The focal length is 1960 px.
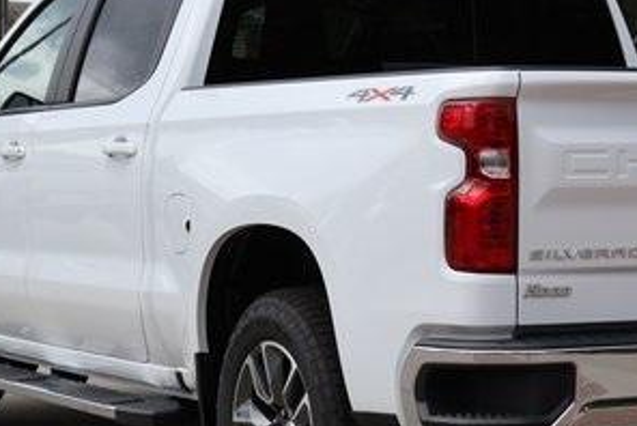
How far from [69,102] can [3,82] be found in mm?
789

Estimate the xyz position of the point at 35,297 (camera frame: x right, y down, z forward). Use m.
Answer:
(-1.10, 0.33, 7.78)

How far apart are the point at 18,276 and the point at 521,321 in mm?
3063

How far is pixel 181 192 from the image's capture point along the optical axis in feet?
21.8

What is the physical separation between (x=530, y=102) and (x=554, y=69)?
14 cm

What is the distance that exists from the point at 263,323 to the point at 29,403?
4.09m

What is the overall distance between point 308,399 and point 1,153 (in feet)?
8.56

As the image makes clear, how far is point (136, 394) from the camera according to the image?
714 centimetres

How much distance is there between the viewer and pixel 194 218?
6557 mm

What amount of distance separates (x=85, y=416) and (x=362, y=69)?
113 inches

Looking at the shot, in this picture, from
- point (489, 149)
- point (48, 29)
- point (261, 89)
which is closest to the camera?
point (489, 149)

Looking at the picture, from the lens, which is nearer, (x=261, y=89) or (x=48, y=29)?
(x=261, y=89)

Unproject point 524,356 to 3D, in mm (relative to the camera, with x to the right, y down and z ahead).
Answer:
(554, 386, 5275)

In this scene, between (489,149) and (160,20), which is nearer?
(489,149)

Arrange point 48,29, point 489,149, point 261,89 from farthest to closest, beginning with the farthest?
point 48,29 → point 261,89 → point 489,149

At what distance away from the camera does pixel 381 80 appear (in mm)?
5732

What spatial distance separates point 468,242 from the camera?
536 centimetres

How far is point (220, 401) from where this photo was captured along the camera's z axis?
253 inches

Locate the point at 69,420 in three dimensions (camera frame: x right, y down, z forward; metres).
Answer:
(-1.18, 0.99, 9.44)

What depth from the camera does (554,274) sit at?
17.8 ft

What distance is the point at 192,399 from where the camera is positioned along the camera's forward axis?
6853 millimetres

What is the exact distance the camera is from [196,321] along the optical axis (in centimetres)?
662
